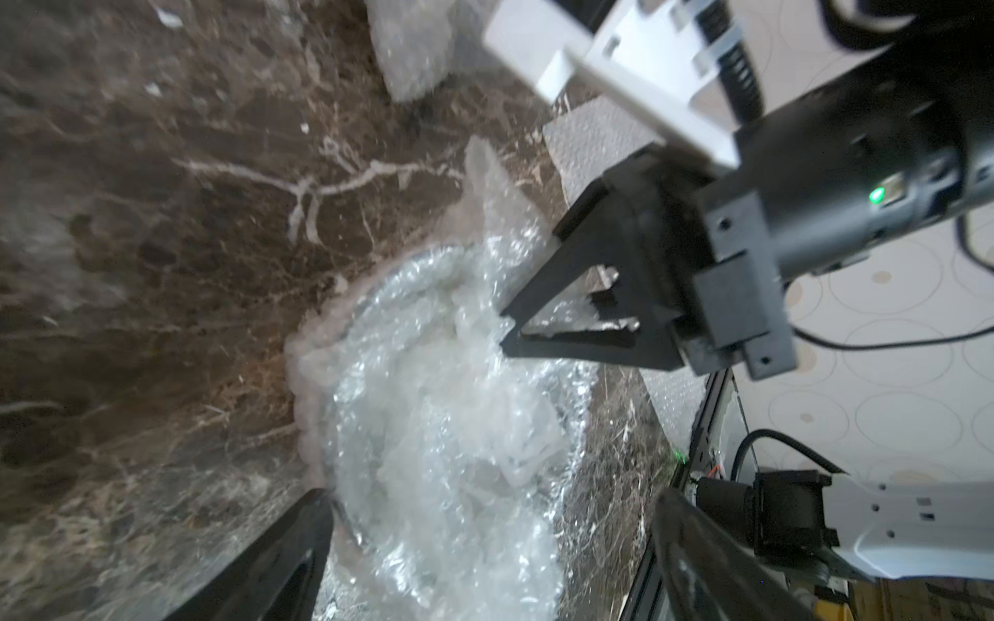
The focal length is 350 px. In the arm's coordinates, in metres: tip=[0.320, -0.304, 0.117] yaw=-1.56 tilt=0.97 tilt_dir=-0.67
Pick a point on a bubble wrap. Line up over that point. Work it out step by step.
Bubble wrap: at (588, 147)
Spot straight below the gripper: (348, 460)
Offset right in the image ≈ 0.223 m
Offset up in the image ≈ 0.269 m
Image right, in the arm's axes = (cos(yaw), sin(yaw)) = (cos(-1.56), sin(-1.56)) = (0.011, -1.000)
Image up, in the arm's axes = (-sin(yaw), cos(yaw)) = (1.000, 0.011)
Move = offset right * image right + offset up * image up = 0.223 * (0.011, -1.000) + 0.269 * (1.000, 0.011) = (0.271, -0.220) m
New position = tip + move = (0.320, -0.304) + (0.271, -0.220) = (0.591, -0.524) m
Distance to move = sqrt(0.271^2 + (-0.220)^2) = 0.349 m
Lined up before moving (within 0.02 m)? 0.349 >= 0.02, so no
